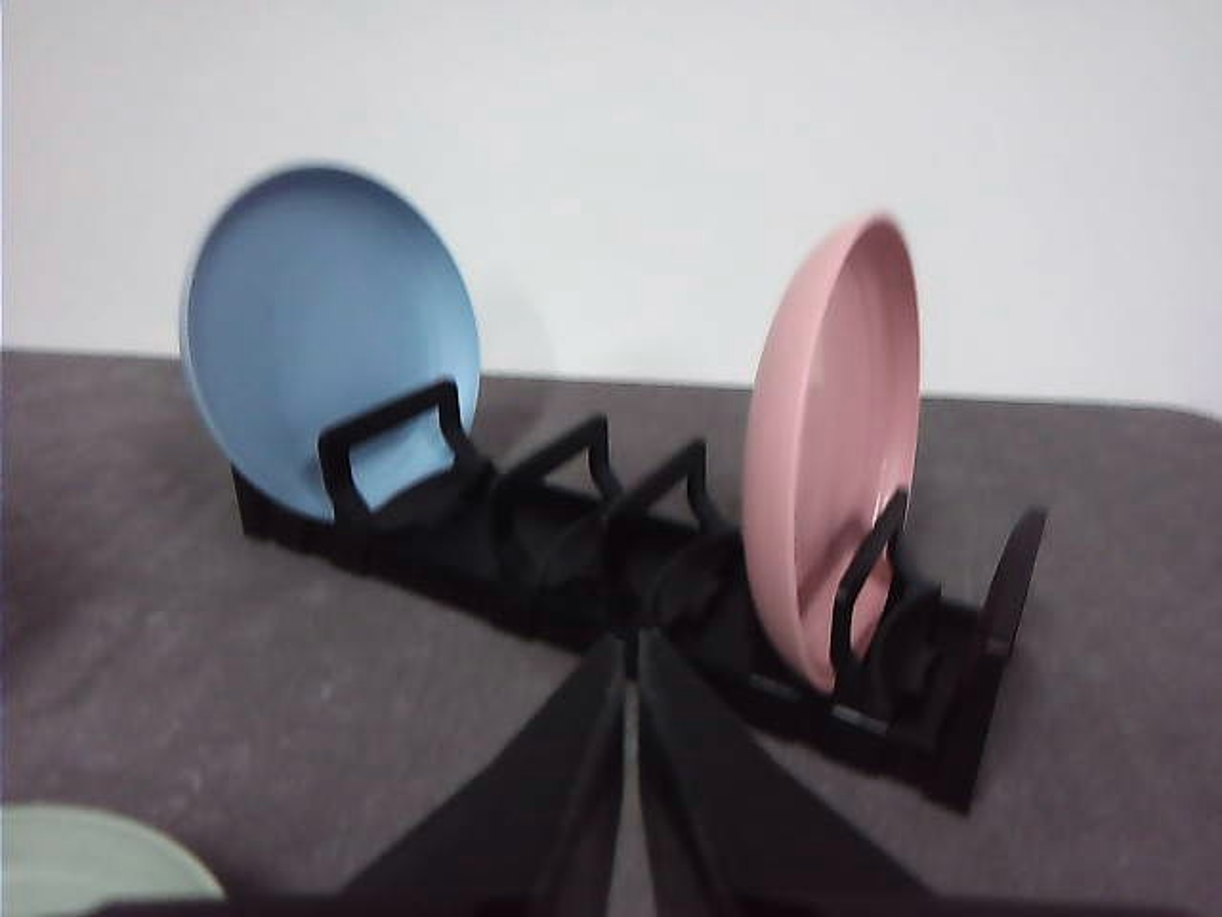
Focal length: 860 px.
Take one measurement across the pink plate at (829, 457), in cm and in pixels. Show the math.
Physical size ~ 16.9 cm
Edges: (804, 673), (857, 221)
Apparent size = sqrt((857 - 804)**2 + (673 - 221)**2) = 455 px
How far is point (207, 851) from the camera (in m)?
0.307
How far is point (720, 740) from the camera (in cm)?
9.2
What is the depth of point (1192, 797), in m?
0.343
